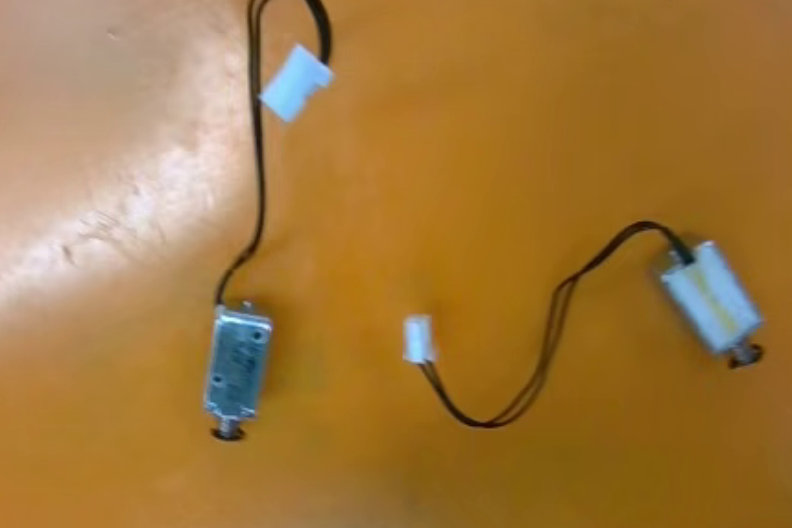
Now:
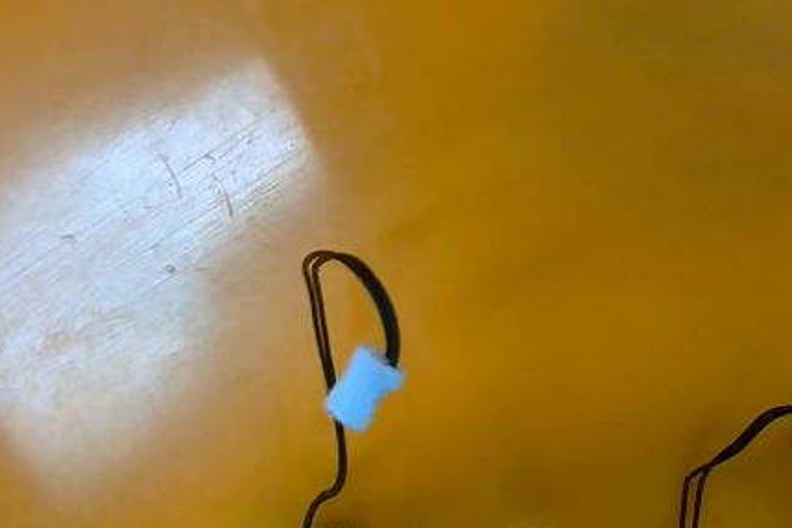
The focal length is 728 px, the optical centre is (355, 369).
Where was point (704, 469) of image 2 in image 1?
[573, 279]
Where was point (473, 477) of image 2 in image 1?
[373, 268]
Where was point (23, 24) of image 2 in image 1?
out of view
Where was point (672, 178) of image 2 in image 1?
[575, 5]
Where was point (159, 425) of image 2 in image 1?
[83, 188]
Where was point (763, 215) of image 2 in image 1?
[646, 51]
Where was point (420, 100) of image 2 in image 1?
out of view
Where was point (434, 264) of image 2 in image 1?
[359, 58]
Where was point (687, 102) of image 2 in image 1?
out of view
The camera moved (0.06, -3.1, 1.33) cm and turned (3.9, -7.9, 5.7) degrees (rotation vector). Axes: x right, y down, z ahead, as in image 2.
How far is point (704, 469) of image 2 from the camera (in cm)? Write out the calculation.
Same point in image 1: (573, 279)
Lens distortion: small
Corrected for the turn = (573, 279) rotated by (-3.9, 7.9, -5.7) degrees = (677, 298)
Shift in y = 298 − 469 = -171 px
Pixels from centre = 298 − 369 = -71 px
Depth = (focal length × move down − pixels from centre × move ahead) ÷ shift = (728 × (-3.1) − (-71) × 1.33) ÷ (-171) = (-2256.8 − (-94.43)) ÷ (-171) = -2162.37 ÷ (-171) = 12.6 cm
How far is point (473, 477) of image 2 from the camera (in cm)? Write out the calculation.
Same point in image 1: (373, 268)
Lens distortion: small
Corrected for the turn = (373, 268) rotated by (-3.9, 7.9, -5.7) degrees = (466, 311)
Shift in y = 311 − 477 = -166 px
Pixels from centre = 311 − 369 = -58 px
Depth = (focal length × move down − pixels from centre × move ahead) ÷ shift = (728 × (-3.1) − (-58) × 1.33) ÷ (-166) = (-2256.8 − (-77.14)) ÷ (-166) = -2179.66 ÷ (-166) = 13.1 cm
